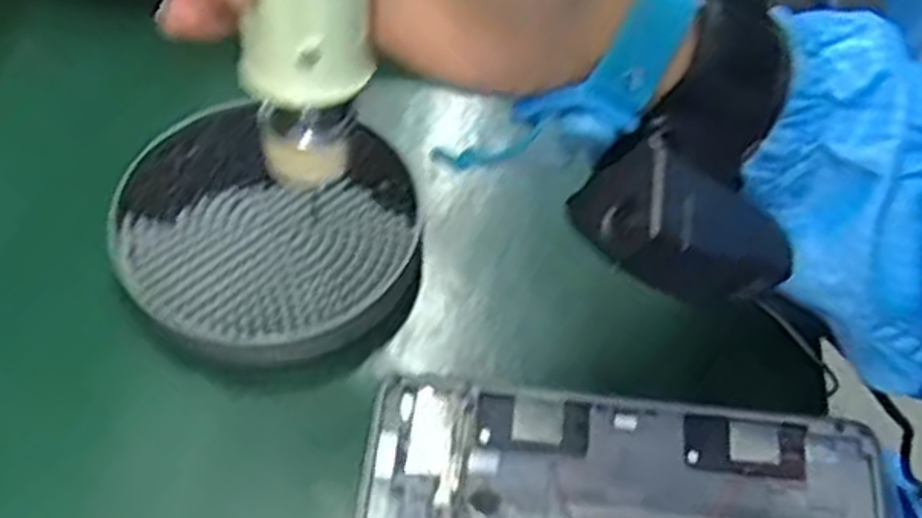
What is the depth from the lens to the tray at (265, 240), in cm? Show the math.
Opposite edges: (109, 240), (421, 240)
True size across the view ≈ 12.0 cm
Size in the image = 421 - 109 = 312 px
Focal length ≈ 1010 px
Distance from the camera = focal length × true size / size in the image = 1010 × 12.0 / 312 = 38.8 cm
